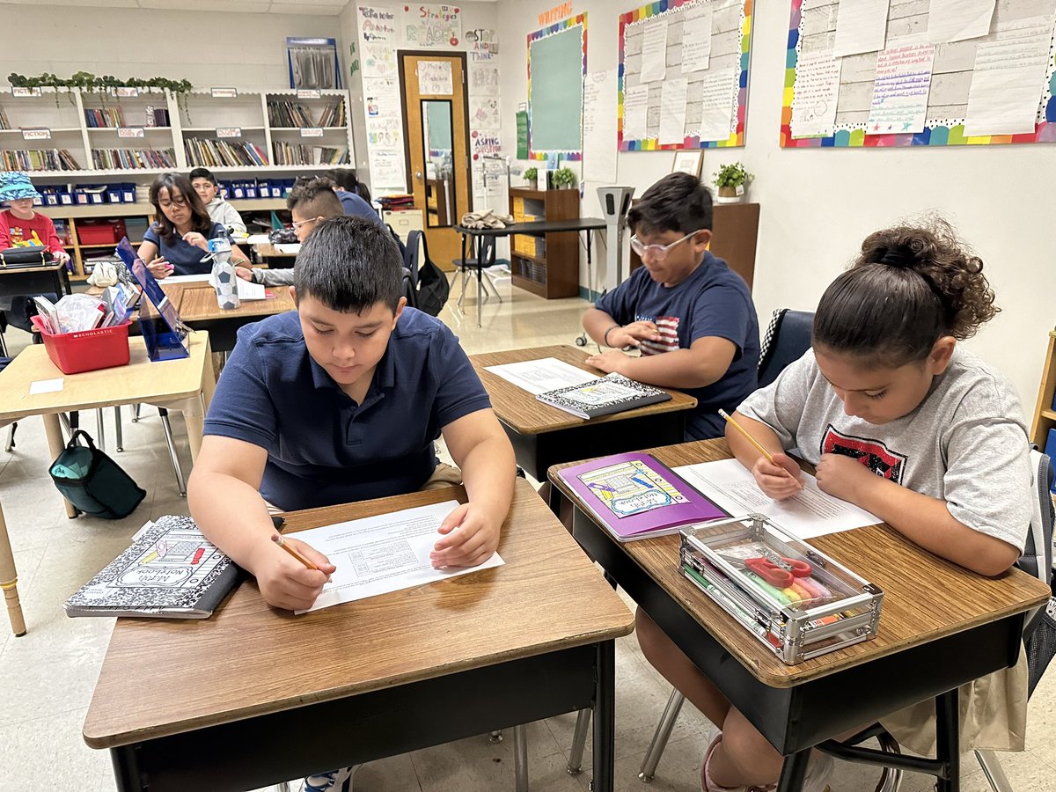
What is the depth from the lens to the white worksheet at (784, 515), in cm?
120.6
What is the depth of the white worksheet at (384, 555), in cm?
107.0
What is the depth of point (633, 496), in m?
1.204
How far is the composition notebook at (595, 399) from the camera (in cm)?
177.1
